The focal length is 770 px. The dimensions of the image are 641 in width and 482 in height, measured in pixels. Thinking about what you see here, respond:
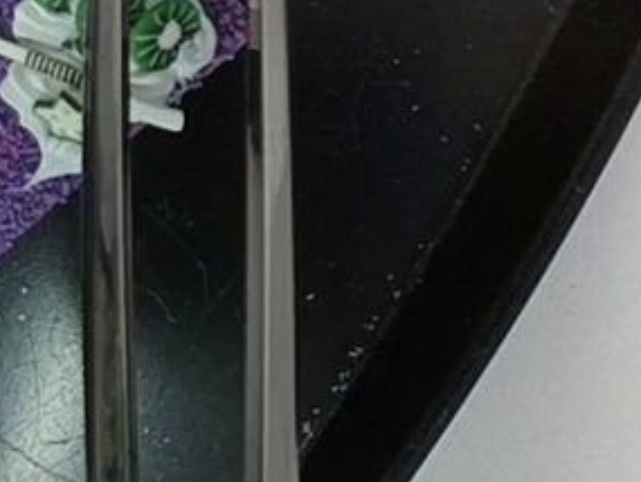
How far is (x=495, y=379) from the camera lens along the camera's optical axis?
18.8cm

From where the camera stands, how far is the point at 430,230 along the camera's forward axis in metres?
0.176

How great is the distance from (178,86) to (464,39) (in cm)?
7.2

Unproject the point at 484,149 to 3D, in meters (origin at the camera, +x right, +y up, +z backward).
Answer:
(0.038, 0.021, -0.174)

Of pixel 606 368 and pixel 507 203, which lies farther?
pixel 606 368

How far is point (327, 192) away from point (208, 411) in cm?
5.7

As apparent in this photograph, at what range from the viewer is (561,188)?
15.4cm

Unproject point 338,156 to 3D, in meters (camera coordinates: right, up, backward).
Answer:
(0.004, 0.018, -0.169)

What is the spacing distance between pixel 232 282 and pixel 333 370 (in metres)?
0.032

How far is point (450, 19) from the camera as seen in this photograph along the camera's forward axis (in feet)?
0.546

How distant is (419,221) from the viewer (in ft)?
0.574

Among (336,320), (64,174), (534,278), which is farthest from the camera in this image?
(336,320)

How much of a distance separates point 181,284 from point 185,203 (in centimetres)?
1.8

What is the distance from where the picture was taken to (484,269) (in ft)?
0.535

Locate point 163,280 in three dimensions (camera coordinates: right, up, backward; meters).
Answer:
(-0.035, -0.009, -0.167)

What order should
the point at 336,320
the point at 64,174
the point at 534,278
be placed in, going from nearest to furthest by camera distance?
the point at 64,174 < the point at 534,278 < the point at 336,320

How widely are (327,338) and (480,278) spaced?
0.126 feet

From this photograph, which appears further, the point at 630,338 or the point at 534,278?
the point at 630,338

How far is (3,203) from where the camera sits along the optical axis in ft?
0.421

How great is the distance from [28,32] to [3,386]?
3.42 inches

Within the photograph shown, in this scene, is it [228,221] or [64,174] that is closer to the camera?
[64,174]

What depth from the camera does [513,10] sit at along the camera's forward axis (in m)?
0.168

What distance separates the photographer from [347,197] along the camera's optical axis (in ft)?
0.561
